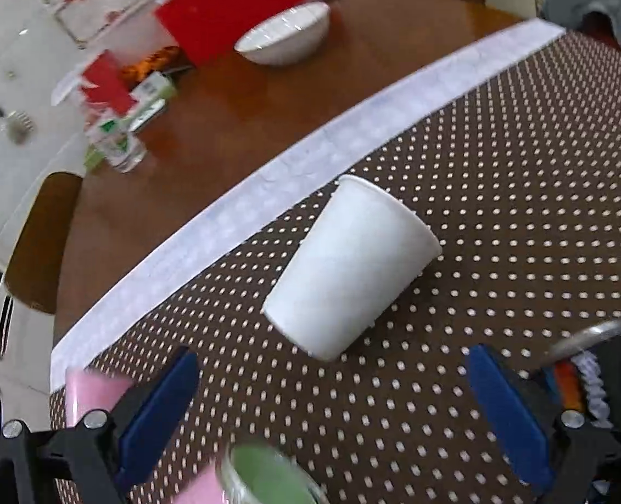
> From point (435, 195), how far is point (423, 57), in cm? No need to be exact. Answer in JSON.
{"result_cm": 23}
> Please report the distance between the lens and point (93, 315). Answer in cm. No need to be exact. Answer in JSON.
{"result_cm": 35}
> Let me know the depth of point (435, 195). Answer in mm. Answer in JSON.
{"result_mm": 231}
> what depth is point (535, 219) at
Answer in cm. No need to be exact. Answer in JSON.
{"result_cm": 19}
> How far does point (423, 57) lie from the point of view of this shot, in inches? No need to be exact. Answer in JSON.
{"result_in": 13}
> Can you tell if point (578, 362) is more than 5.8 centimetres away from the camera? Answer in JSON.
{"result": true}
